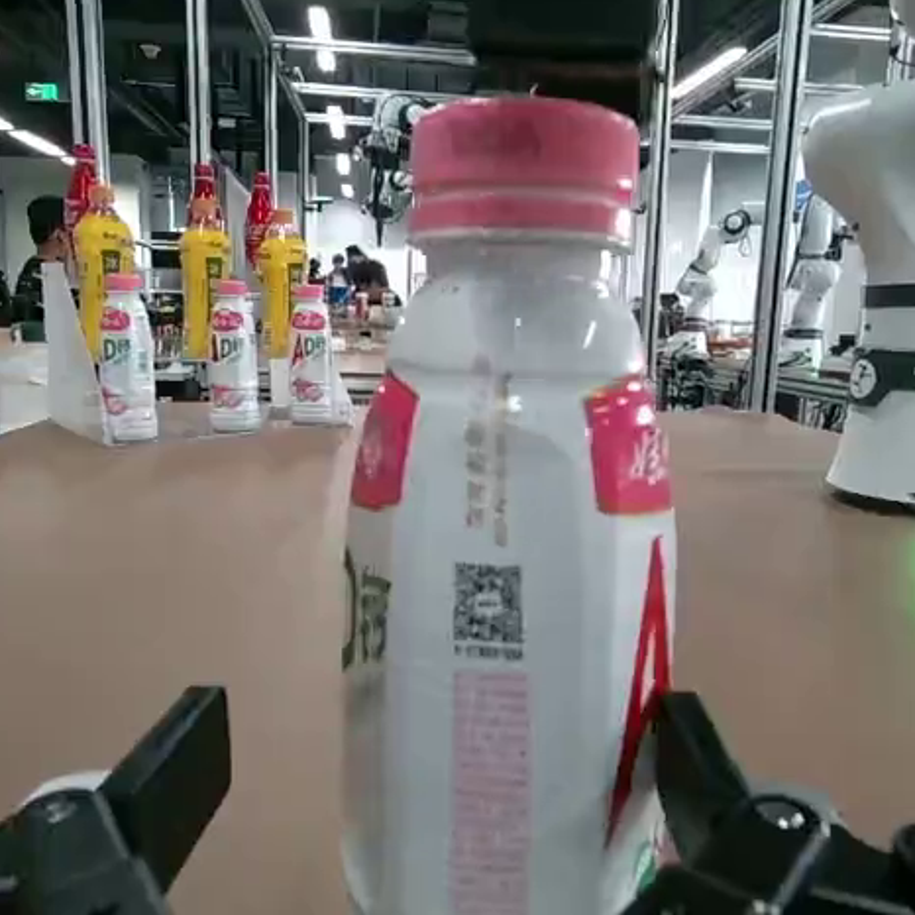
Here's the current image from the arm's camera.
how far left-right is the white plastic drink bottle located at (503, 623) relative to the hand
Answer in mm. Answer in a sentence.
Relative to the jaws, the side-to-side position of the white plastic drink bottle located at (503, 623) is 11 mm to the right.

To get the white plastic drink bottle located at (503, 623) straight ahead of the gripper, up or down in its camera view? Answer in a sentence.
To aim directly at the white plastic drink bottle located at (503, 623), the end effector must shift, in its own camera frame, up.

